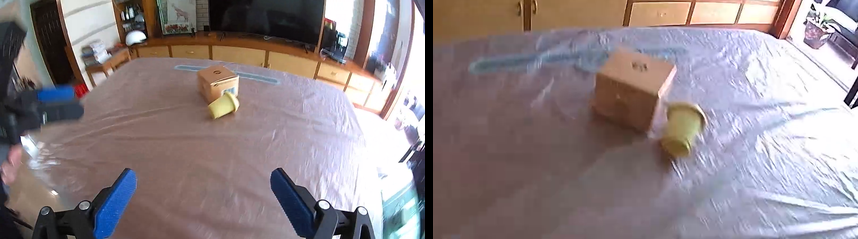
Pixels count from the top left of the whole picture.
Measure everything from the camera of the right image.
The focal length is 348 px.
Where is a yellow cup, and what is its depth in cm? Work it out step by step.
Location: (682, 128)
Edge pixels: (675, 161), (689, 103)
Apparent span = √((689 - 675)² + (161 - 103)²) = 60 px
True span ≈ 5.2 cm
Distance = focal length × true span / apparent span = 348 × 5.2 / 60 = 30.2 cm
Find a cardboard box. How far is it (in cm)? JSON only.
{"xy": [634, 96], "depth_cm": 28.4}
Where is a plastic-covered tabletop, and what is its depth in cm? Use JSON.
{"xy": [512, 190], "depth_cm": 24.3}
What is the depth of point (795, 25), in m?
2.402
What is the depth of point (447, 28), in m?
1.423
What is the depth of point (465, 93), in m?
0.309
